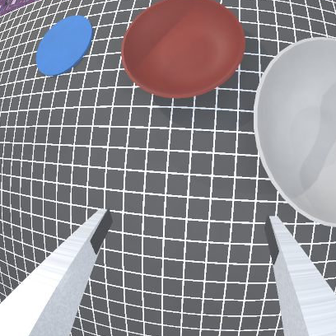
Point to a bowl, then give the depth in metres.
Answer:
(332, 131), 0.207 metres

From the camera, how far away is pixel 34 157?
282mm

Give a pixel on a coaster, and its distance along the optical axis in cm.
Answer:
(64, 45), 27.6 cm

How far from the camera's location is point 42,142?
0.920 ft

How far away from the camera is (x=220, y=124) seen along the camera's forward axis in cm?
23.6

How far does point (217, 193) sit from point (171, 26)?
0.21 m

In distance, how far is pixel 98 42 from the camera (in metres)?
0.27

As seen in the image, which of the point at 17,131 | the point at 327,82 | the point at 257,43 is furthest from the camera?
the point at 17,131

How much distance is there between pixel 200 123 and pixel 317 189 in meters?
0.14

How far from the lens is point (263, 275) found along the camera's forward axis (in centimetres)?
22.3

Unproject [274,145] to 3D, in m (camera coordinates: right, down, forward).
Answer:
(0.106, -0.022, 0.210)

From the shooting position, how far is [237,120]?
233 millimetres

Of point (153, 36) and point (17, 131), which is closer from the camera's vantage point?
point (153, 36)

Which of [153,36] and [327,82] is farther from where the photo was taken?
[153,36]

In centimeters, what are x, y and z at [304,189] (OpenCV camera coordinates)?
(13.4, 2.2, 19.9)

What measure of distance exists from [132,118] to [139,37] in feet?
0.32

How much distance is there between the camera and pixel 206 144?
0.782 feet

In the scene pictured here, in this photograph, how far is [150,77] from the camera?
241 millimetres

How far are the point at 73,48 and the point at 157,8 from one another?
129 mm
